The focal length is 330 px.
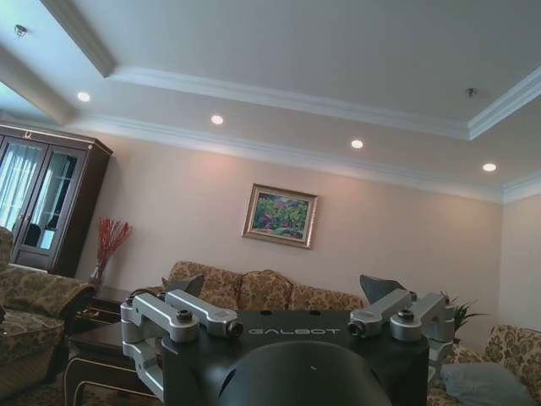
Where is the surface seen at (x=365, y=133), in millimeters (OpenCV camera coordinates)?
(1009, -733, 3355)

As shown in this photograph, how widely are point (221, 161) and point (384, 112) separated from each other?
198.7 cm

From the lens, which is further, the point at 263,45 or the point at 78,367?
the point at 263,45

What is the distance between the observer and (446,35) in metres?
2.10

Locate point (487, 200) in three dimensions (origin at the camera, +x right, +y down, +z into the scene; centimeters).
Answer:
(269.6, -5.5, 399.7)

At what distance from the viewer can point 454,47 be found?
7.174 ft

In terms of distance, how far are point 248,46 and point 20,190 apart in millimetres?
3010

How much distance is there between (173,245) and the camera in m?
3.91

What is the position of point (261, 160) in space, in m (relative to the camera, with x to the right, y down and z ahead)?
(-0.057, -0.561, 4.127)

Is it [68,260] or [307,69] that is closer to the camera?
[307,69]

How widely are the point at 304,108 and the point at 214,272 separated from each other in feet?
6.33

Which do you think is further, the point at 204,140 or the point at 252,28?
the point at 204,140

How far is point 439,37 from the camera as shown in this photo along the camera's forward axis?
2.13 m

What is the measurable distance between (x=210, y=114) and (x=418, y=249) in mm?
2852

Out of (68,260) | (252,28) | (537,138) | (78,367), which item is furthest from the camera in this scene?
(68,260)

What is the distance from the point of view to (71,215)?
3574 mm

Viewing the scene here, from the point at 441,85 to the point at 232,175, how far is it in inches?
95.24

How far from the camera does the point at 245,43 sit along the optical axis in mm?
2559

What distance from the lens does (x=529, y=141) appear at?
9.556 feet

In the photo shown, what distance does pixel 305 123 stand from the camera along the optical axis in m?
3.41

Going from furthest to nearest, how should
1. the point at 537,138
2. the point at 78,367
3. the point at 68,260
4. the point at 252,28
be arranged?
the point at 68,260, the point at 537,138, the point at 252,28, the point at 78,367

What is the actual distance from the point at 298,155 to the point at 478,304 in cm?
269.7

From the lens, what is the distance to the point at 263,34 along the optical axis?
2426 mm
